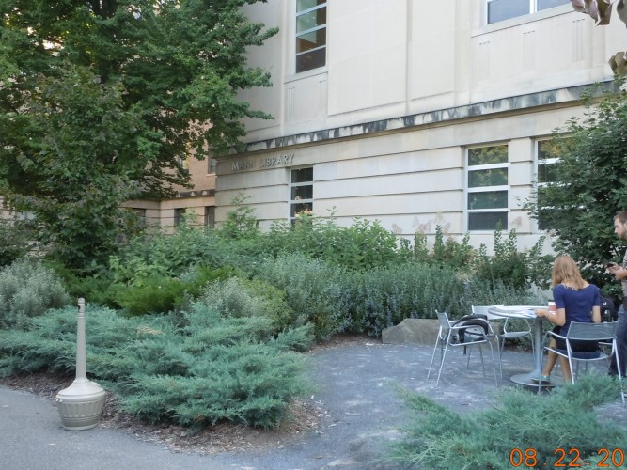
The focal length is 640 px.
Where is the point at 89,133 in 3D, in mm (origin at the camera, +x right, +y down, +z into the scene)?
(-4066, -1853, 11589)

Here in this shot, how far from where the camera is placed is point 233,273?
10.0 metres

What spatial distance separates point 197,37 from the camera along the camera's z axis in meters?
18.2

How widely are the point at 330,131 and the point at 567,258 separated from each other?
12.1 meters

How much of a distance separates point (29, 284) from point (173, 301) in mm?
2461

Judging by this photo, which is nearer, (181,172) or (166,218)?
(181,172)

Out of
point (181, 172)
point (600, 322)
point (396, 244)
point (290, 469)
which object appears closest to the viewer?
point (290, 469)

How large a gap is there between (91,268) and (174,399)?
6332 millimetres

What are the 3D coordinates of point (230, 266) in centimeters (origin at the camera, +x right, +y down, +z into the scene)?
(-136, 52, 1049)

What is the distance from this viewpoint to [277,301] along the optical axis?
9.45 meters

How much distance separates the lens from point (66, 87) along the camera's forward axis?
11464mm

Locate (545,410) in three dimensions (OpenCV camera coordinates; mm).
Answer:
(1491, 1126, 4093)

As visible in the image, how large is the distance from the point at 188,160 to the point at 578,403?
21188mm

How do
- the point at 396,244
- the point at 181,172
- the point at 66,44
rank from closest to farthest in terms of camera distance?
1. the point at 396,244
2. the point at 66,44
3. the point at 181,172

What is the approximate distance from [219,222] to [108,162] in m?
4.93

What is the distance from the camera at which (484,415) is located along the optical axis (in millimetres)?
4316

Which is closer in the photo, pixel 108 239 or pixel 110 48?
pixel 108 239

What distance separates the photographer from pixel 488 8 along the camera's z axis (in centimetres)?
1522

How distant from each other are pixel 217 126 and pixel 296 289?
34.7ft

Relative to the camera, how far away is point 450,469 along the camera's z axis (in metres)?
3.71

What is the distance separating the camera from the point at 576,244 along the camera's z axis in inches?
374

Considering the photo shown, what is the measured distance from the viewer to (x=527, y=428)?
3.86m

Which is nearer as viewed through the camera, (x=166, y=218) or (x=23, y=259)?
(x=23, y=259)
